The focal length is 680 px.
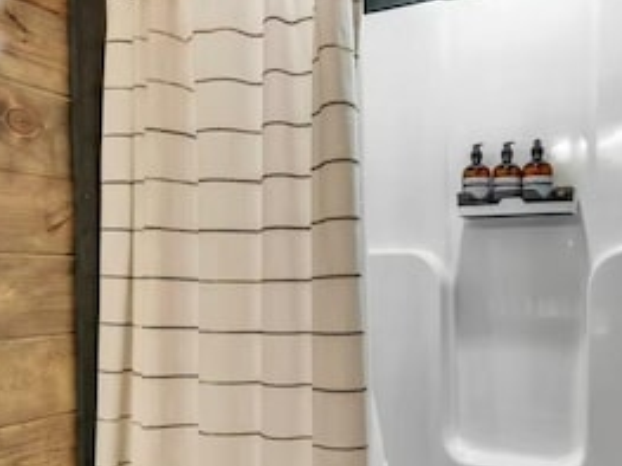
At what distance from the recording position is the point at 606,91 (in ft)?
6.23

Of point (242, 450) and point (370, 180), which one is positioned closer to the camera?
point (242, 450)

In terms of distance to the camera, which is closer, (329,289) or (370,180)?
(329,289)

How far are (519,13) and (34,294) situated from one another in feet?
4.97

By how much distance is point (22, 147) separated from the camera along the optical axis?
4.68ft

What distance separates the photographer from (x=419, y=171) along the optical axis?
2.14 m

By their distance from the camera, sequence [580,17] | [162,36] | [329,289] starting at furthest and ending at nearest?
[580,17], [162,36], [329,289]

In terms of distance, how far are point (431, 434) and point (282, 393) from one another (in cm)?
92

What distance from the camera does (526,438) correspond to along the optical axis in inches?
75.8

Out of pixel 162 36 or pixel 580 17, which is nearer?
pixel 162 36

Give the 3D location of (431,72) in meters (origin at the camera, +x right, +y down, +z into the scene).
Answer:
(0.36, -0.47, 2.14)

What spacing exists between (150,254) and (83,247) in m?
0.19

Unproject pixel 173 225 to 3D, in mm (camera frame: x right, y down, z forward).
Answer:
(-291, -10, 1438)

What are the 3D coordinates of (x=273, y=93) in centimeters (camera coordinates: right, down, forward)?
(-7, -26, 134)

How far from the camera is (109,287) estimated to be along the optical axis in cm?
146

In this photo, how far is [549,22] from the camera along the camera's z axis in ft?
6.51

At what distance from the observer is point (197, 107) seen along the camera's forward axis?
4.59ft

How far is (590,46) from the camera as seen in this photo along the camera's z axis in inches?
75.9

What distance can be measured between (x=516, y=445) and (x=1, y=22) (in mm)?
1681

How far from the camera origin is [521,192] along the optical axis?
6.22 feet

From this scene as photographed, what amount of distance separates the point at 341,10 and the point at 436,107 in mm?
915

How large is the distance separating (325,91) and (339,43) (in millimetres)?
86

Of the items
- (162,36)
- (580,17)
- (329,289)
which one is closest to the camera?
(329,289)
